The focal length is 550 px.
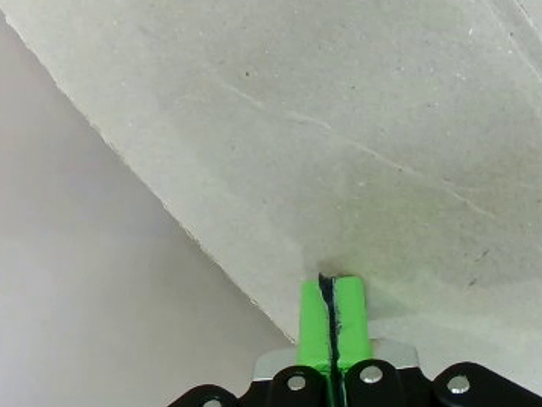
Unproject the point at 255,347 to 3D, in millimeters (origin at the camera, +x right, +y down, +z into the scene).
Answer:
(-7, 60, 223)

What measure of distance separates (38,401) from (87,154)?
130 mm

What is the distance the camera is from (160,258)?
21.2cm

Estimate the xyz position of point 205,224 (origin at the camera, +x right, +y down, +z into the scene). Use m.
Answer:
(-0.021, 0.007, 0.173)

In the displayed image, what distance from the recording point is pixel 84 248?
212mm

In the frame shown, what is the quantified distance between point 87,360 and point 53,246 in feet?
0.18

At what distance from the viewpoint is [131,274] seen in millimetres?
215

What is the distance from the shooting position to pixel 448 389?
0.10 meters

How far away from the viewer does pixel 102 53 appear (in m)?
0.15

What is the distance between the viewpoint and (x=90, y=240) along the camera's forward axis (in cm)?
21.1

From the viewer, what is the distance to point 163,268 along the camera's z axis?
213 mm

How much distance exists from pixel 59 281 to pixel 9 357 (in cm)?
5.5

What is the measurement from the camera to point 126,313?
0.725 feet

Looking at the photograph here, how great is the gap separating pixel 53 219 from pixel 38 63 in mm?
62

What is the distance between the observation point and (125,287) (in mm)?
217

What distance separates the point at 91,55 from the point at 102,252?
0.293 feet

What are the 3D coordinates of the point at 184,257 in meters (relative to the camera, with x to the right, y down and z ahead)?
(-0.034, 0.021, 0.212)
